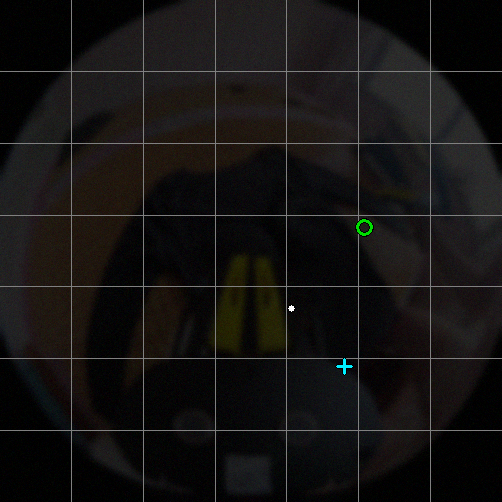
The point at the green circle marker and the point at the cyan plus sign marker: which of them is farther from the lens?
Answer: the point at the green circle marker
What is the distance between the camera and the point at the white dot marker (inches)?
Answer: 3.0 inches
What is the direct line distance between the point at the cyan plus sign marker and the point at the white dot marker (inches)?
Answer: 11.4 inches
